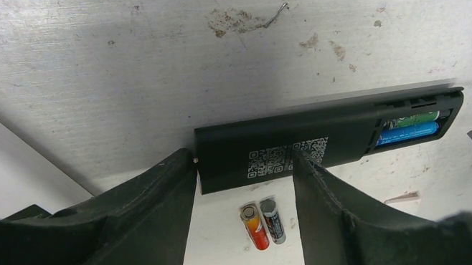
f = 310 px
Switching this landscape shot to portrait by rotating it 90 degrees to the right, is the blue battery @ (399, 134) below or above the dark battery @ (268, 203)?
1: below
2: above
1
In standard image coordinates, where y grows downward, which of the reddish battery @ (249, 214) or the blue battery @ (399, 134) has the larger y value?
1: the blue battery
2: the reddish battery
2
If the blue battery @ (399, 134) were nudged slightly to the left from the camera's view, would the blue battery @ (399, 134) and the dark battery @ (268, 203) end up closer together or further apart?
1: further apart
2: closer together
2
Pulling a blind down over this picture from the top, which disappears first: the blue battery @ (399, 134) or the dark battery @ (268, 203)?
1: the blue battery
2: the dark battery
1
